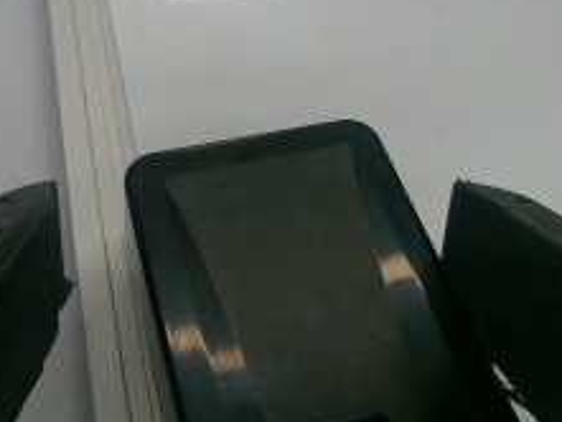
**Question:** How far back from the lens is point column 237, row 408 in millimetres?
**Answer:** 80 millimetres

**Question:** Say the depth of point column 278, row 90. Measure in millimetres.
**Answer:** 152 millimetres

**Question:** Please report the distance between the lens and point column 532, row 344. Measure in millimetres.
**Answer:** 78 millimetres

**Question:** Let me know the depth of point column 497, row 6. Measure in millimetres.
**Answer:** 181 millimetres

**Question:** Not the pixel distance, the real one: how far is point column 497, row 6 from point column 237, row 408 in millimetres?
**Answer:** 155 millimetres

